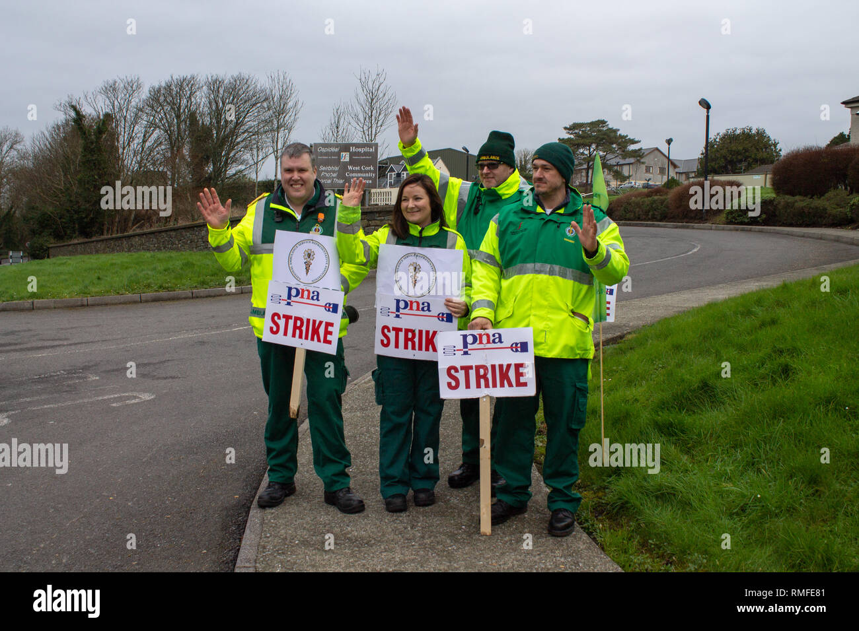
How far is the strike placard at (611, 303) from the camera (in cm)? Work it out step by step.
Endpoints: (611, 285), (611, 322)
Real span ≈ 30.9 cm
Span in the image = 322 - 285 = 37 px
Focal length ≈ 670 px
Distance = focal length · real span / span in the image = 670 · 30.9 / 37 = 559.5 cm
